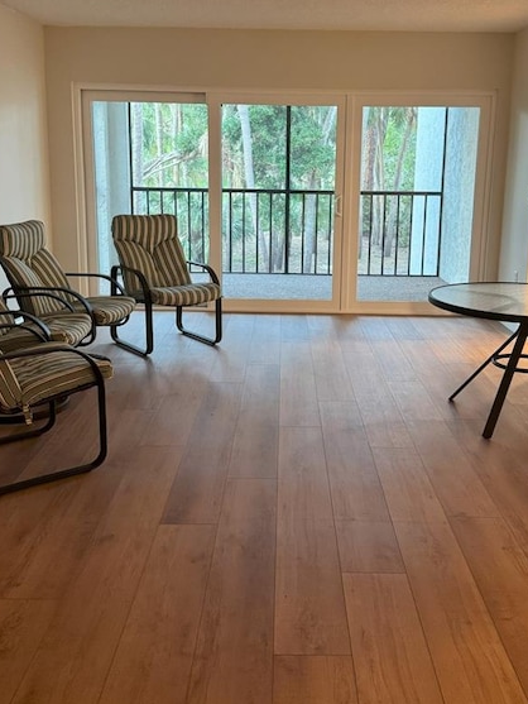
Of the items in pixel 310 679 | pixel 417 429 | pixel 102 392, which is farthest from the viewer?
pixel 417 429

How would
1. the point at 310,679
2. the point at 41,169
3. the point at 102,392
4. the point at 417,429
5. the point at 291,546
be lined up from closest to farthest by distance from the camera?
the point at 310,679, the point at 291,546, the point at 102,392, the point at 417,429, the point at 41,169

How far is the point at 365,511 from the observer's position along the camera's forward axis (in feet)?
8.44

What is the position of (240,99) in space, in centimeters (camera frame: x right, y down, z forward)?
(-20, -214, 525)

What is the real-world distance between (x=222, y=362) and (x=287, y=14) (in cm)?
254

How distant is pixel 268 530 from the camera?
2.46 metres

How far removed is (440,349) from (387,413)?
54.9 inches

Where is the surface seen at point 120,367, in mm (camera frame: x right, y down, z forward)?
(-944, 91, 4308)

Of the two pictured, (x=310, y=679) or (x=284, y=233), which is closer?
(x=310, y=679)

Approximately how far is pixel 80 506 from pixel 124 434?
0.69 meters

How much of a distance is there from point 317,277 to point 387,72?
1.99 meters

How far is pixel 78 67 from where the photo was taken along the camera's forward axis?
520 cm

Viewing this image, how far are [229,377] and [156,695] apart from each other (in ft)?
8.04

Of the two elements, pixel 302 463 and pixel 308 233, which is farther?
pixel 308 233

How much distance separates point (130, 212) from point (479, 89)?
334 cm

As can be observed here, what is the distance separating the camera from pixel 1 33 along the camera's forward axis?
14.3 ft

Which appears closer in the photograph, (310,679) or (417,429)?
(310,679)

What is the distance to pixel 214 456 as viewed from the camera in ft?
9.96

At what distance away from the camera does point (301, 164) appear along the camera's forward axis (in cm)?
566

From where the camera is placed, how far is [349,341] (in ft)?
15.9

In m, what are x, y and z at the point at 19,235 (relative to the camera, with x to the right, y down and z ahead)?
(-1.58, -0.76, 4.17)

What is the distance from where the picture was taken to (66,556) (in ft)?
7.58

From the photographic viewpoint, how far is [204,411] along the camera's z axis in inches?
140
